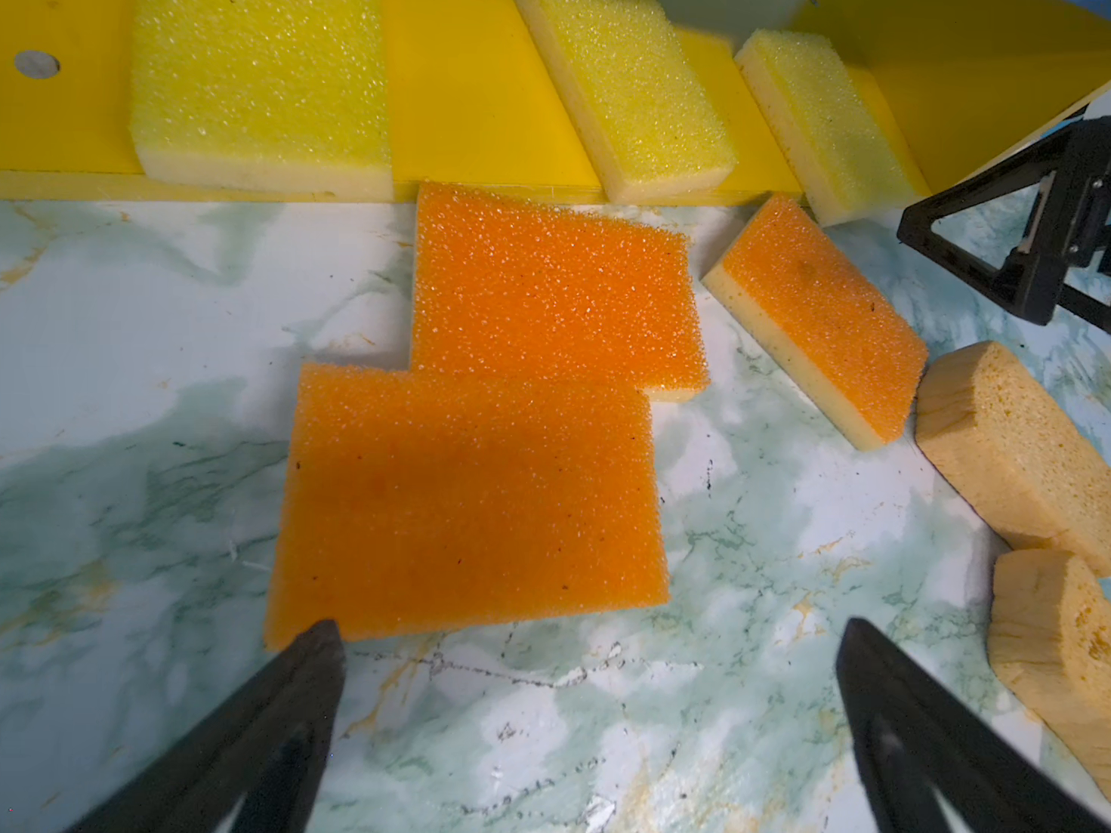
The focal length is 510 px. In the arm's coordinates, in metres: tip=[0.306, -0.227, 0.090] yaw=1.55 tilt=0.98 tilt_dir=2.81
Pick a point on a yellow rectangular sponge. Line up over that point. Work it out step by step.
Yellow rectangular sponge: at (1072, 658)
Going straight down, the gripper lands at: (474, 635)
Gap right in the image ≈ 0.257 m
Gap up in the image ≈ -0.011 m
Image right, in the arm's axes = (cos(yaw), sin(yaw)) = (cos(1.55), sin(1.55)) = (0.021, 1.000)
Image up, in the arm's axes = (-sin(yaw), cos(yaw)) = (-1.000, 0.021)
Move = gap right · image right + gap up · image up = 0.257 · (0.021, 1.000) + (-0.011) · (-1.000, 0.021) = (0.016, 0.257) m
Goal = tip + move = (0.306, -0.227) + (0.016, 0.257) = (0.322, 0.030) m
Distance to move = √(0.016² + 0.257²) = 0.257 m
Lined up before the move (within 0.02 m)? 0.257 ≥ 0.02, so no
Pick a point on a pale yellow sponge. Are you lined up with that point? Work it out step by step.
Pale yellow sponge: at (257, 95)
Going straight down, the gripper lands at: (474, 635)
Gap right in the image ≈ -0.091 m
Gap up in the image ≈ 0.141 m
Image right, in the arm's axes = (cos(yaw), sin(yaw)) = (cos(1.55), sin(1.55)) = (0.021, 1.000)
Image up, in the arm's axes = (-sin(yaw), cos(yaw)) = (-1.000, 0.021)
Move = gap right · image right + gap up · image up = -0.091 · (0.021, 1.000) + 0.141 · (-1.000, 0.021) = (-0.143, -0.088) m
Goal = tip + move = (0.306, -0.227) + (-0.143, -0.088) = (0.163, -0.315) m
Distance to move = √((-0.143)² + (-0.088)²) = 0.168 m
Lined up (within 0.02 m)? 0.168 ≥ 0.02, so no
